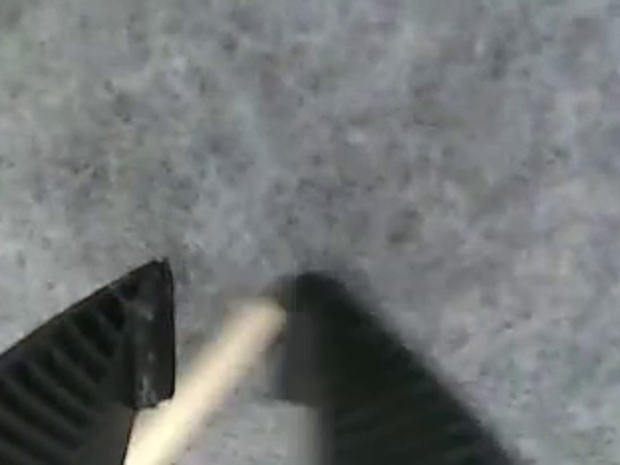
Pixel [465, 259] appears at a camera distance of 11.9 centimeters.
Straight-line distance, pixel [465, 259] to pixel [128, 44]: 5.1 centimeters.
The picture puts pixel [420, 169] at a depth of 11.4 centimeters.
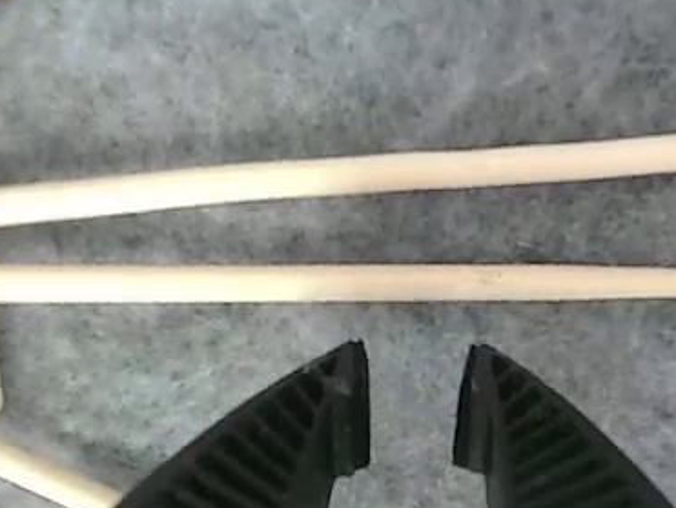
Pixel [225, 53] appears at a camera distance of 12.8 centimeters.
Straight-line distance, pixel [350, 425] to pixel [106, 386]: 4.9 centimeters.
The picture puts pixel [625, 375] at a depth of 13.2 centimeters.
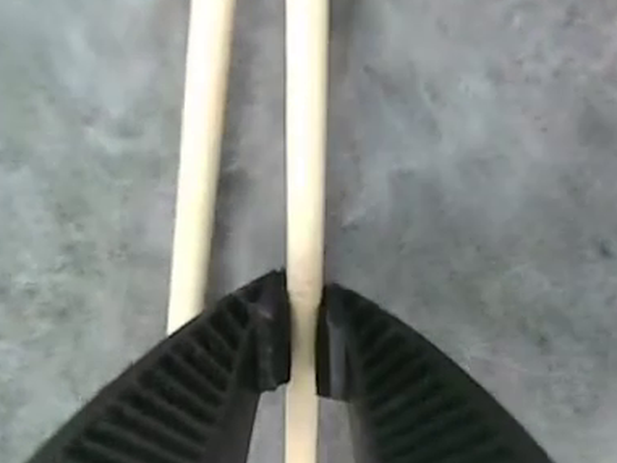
Pixel [347, 297] appears at a camera distance of 11.9 centimeters.
Straight-line distance, pixel [310, 363] to pixel [306, 0]: 6.0 centimeters.
The picture puts pixel [208, 295] at a depth of 12.6 centimeters.
